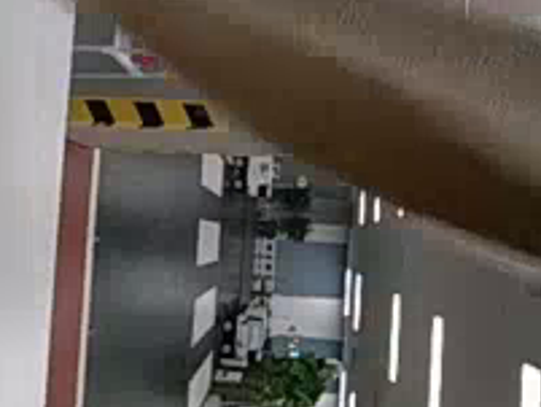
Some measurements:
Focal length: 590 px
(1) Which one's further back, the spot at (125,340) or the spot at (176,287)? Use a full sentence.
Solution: Checking the spot at (125,340) against the spot at (176,287), the farther from the camera turns out to be the spot at (176,287).
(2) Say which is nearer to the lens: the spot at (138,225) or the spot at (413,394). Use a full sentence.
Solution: Between the spot at (413,394) and the spot at (138,225), the nearer to the camera turns out to be the spot at (138,225).
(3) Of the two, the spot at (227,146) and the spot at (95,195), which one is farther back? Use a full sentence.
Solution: In this photo, of the spot at (227,146) and the spot at (95,195), the more distant one is the spot at (95,195).
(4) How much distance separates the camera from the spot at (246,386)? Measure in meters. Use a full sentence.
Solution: The spot at (246,386) has a depth from the camera of 8.87 meters.
